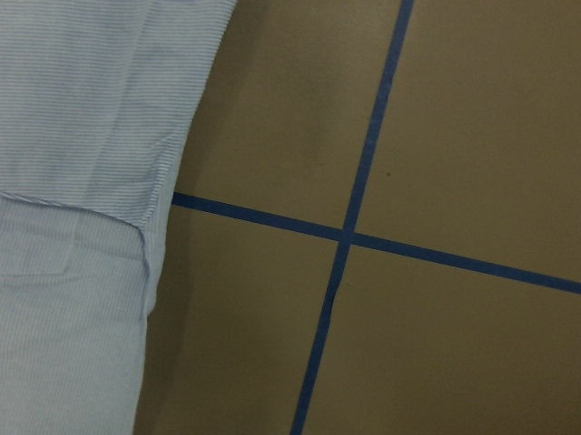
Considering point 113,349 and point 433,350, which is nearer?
point 113,349

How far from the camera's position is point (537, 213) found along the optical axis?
35.4 cm

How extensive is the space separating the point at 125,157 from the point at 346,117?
169 millimetres

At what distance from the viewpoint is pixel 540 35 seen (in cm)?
34.2

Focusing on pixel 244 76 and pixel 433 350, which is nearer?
pixel 244 76

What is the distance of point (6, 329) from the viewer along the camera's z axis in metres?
0.298

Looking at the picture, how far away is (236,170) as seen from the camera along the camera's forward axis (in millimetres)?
324

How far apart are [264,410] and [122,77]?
28.0 centimetres

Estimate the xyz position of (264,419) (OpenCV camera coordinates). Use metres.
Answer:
(-0.022, 0.166, 0.342)

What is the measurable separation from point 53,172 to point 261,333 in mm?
198

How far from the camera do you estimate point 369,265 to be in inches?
13.45

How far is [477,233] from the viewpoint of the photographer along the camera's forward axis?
1.146ft

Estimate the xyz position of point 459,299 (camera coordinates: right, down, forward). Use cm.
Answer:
(14.1, 7.0, 35.2)

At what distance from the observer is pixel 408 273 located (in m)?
0.346

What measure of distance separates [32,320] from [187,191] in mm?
143

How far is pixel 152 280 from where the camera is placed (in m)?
0.308

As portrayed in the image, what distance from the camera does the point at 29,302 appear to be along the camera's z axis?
299 millimetres

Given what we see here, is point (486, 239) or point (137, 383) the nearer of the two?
point (137, 383)

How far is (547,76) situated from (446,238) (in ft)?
0.519

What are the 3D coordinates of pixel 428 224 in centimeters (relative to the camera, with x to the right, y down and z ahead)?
(11.2, 0.7, 34.4)

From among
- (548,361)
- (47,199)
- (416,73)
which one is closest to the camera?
(47,199)

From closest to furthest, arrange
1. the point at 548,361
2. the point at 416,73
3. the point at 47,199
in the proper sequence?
1. the point at 47,199
2. the point at 416,73
3. the point at 548,361

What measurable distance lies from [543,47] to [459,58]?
0.073m
